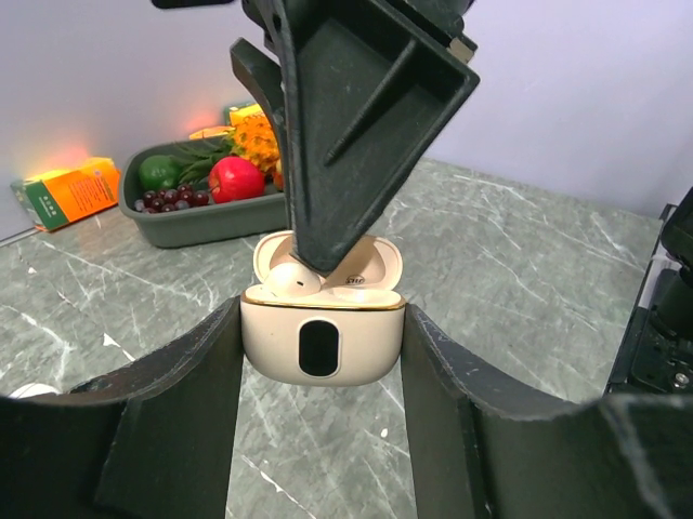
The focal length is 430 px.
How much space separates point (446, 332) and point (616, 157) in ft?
1.421

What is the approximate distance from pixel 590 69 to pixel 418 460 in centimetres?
67.8

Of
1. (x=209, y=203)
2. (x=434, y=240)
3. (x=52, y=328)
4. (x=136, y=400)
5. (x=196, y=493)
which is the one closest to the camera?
(x=136, y=400)

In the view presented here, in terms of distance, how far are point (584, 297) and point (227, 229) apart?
0.442m

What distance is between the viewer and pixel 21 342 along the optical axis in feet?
1.427

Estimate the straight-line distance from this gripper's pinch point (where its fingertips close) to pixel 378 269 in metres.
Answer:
0.023

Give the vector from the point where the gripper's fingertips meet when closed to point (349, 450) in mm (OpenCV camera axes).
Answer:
(9, 132, 186)

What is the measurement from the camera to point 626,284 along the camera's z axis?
1.601 ft

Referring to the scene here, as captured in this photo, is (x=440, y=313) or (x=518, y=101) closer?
(x=440, y=313)

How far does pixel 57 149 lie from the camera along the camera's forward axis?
0.638 m

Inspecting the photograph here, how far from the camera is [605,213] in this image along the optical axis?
619 mm

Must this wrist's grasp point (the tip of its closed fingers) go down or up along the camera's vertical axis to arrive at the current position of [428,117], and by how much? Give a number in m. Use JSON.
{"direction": "up", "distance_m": 0.066}

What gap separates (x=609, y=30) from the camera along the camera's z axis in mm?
566

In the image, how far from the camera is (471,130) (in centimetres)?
75.4

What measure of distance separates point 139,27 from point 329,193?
699 mm

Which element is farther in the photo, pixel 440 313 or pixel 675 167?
pixel 675 167

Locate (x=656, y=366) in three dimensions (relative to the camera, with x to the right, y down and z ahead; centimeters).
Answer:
(28.4, 9.5, 38.2)

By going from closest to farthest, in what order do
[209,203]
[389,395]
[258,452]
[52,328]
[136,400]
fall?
1. [136,400]
2. [258,452]
3. [389,395]
4. [52,328]
5. [209,203]

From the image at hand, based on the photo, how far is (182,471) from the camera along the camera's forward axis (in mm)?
83

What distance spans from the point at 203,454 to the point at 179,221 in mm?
476

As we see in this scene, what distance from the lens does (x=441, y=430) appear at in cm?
8.3

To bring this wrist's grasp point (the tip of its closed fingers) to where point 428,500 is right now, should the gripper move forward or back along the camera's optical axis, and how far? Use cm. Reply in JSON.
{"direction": "back", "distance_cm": 5.4}

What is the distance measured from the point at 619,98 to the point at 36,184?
2.703 ft

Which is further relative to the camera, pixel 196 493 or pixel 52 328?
pixel 52 328

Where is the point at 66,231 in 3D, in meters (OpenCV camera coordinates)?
(-0.402, -0.044, 0.606)

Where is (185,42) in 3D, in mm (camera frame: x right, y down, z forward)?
(-273, -377, 719)

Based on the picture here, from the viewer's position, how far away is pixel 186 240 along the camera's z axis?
0.556m
